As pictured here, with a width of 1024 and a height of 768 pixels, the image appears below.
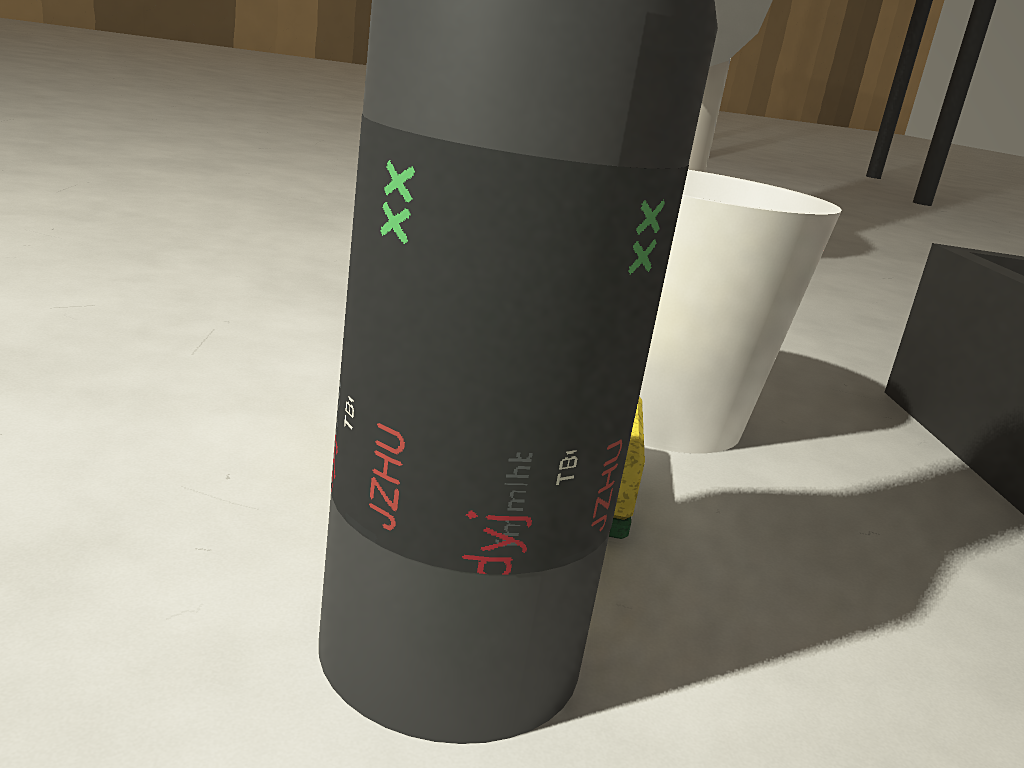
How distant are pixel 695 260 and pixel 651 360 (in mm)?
40

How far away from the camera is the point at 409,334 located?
0.489 feet

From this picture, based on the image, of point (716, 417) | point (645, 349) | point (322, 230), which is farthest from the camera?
point (322, 230)

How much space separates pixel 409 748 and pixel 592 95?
12.6 cm

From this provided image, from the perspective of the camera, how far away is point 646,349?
0.541ft

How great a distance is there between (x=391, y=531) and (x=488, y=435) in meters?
0.03

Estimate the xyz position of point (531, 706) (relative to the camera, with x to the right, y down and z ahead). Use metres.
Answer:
(0.004, 0.066, 0.179)

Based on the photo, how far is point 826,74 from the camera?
14.608 ft

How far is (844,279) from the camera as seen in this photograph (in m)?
0.69

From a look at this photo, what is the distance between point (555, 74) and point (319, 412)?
20.5cm

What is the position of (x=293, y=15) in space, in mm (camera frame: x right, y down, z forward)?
(-719, -1212, 2891)

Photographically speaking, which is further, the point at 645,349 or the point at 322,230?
the point at 322,230

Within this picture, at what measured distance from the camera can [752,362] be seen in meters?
0.31

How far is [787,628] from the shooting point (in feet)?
0.76

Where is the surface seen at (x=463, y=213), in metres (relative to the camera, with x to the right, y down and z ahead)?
(-0.008, -0.027, 0.139)

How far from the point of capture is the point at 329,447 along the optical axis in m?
0.29

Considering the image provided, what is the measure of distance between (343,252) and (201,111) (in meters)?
0.68

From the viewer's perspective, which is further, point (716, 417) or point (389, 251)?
point (716, 417)

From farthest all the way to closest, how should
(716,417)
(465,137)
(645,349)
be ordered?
1. (716,417)
2. (645,349)
3. (465,137)

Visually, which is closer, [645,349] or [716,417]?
[645,349]

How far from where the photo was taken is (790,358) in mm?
464

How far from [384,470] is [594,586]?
5.3 centimetres

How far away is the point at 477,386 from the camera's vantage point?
0.15 metres
